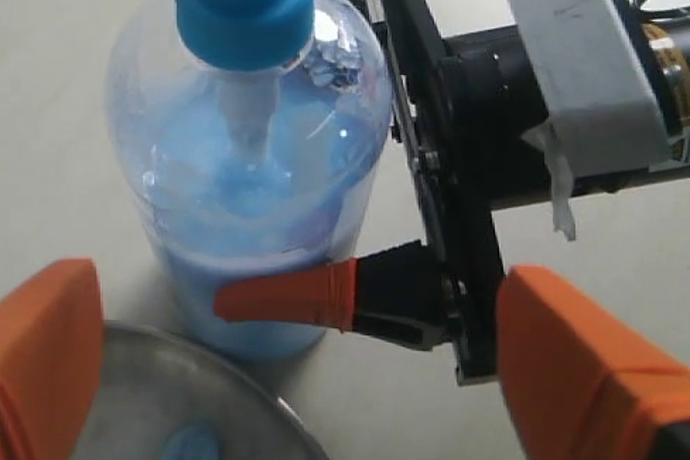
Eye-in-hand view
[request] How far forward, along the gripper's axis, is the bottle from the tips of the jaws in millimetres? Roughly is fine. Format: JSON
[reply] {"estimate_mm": 50}
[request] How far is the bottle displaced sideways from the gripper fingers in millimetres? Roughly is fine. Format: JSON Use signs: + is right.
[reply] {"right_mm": -24}
